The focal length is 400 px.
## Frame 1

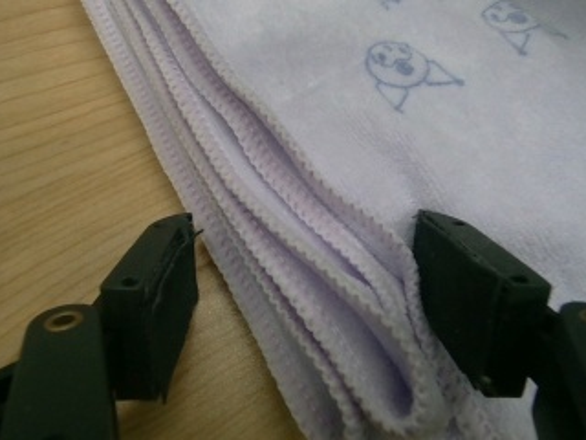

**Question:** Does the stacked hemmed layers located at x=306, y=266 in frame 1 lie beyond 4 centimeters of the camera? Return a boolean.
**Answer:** true

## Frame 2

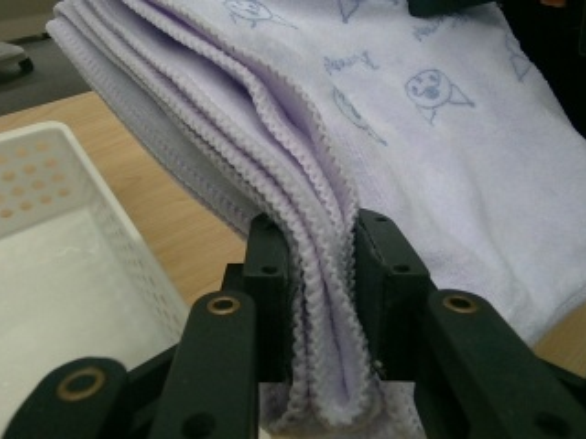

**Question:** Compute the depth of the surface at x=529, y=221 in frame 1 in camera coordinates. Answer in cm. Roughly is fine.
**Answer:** That's 9 centimeters.

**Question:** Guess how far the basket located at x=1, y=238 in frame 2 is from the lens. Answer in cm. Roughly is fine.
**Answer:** That's 32 centimeters.

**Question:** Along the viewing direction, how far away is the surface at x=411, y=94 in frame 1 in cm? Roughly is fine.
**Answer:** It's about 10 centimeters away.

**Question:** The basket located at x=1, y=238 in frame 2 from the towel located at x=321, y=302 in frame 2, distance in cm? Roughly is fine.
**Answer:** 34 centimeters

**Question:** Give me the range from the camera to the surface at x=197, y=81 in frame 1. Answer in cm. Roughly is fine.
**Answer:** 10 centimeters or so.

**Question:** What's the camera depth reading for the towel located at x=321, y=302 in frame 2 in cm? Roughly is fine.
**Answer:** That's 9 centimeters.

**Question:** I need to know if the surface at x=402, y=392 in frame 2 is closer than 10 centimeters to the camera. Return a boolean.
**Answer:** true

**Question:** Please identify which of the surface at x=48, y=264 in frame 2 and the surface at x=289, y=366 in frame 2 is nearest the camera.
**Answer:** The surface at x=289, y=366 in frame 2 is nearer.

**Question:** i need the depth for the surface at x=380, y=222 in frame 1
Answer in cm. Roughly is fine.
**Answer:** 9 centimeters, roughly.

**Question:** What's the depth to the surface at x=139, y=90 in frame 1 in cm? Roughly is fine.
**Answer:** 11 centimeters or so.

